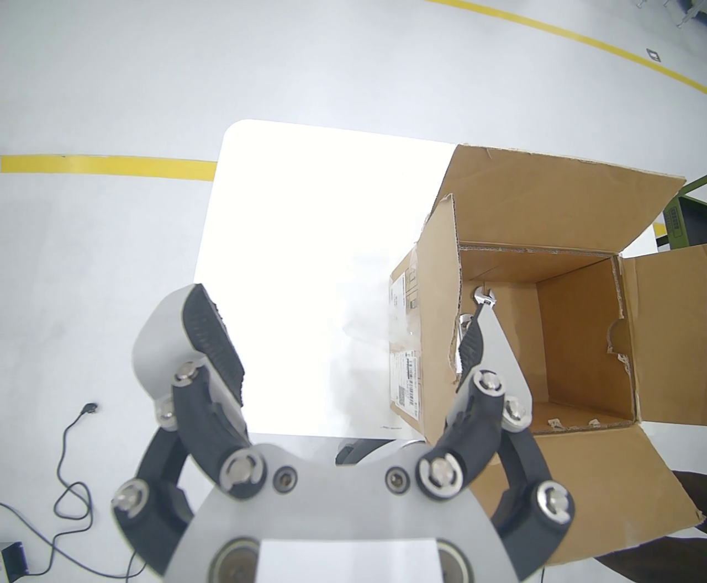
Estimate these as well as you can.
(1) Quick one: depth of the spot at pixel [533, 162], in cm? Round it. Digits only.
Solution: 25
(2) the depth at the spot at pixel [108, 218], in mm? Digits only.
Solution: 1094
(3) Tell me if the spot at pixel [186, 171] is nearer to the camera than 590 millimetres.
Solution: No
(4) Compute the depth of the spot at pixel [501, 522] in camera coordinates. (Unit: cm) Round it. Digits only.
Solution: 7
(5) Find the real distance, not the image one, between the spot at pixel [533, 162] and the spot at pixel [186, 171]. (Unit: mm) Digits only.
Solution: 1360
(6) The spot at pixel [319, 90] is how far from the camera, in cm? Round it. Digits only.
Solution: 132
